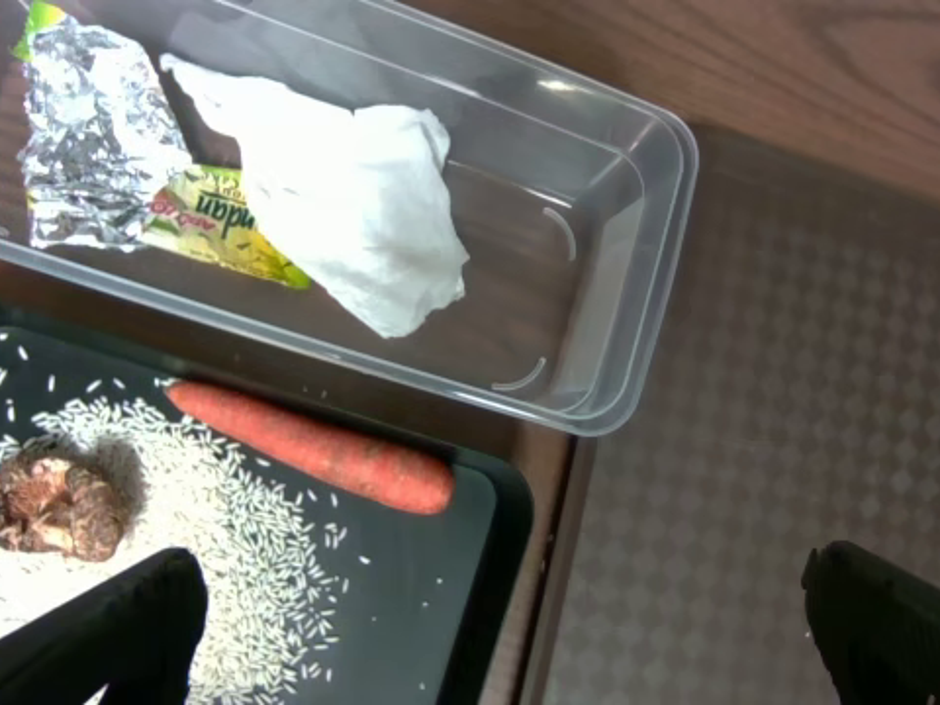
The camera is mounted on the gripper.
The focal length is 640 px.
If we cropped this photo down to only its left half, would the foil wrapper at 104,155 still be in it?
A: no B: yes
B

If you stood behind the camera looking the way it points, which hand would be on the side of the foil wrapper at 104,155: left or right?
A: left B: right
A

Turning the camera which way, left or right, would succeed in moving the yellow-green packet at 200,224 toward the centre of the frame?
A: left B: right
A

If the arm picks up objects in order from the right of the image to the left, which does it grab first, the carrot at 382,470 or the yellow-green packet at 200,224?
A: the yellow-green packet B: the carrot
B

